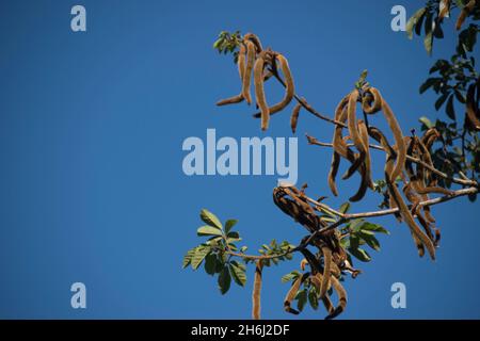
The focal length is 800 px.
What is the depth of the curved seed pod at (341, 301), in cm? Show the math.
Edge pixels: (335, 277), (329, 319)
True size ≈ 34.2 cm
Size in the image = √((335 - 329)² + (319 - 277)²) = 42 px
Depth = focal length × true size / size in the image = 800 × 34.2 / 42 = 651.4 cm
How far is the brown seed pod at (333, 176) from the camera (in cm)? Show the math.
Edge pixels: (335, 150), (332, 194)
True size ≈ 33.6 cm
Size in the image = √((335 - 332)² + (194 - 150)²) = 44 px
Depth = focal length × true size / size in the image = 800 × 33.6 / 44 = 610.9 cm
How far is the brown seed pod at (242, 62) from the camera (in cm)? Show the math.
Edge pixels: (243, 43), (240, 79)
True size ≈ 27.2 cm
Size in the image = √((243 - 240)² + (79 - 43)²) = 36 px
Depth = focal length × true size / size in the image = 800 × 27.2 / 36 = 604.4 cm
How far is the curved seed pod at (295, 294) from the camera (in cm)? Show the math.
Edge pixels: (308, 273), (288, 312)
True size ≈ 37.9 cm
Size in the image = √((308 - 288)² + (312 - 273)²) = 44 px
Depth = focal length × true size / size in the image = 800 × 37.9 / 44 = 689.1 cm
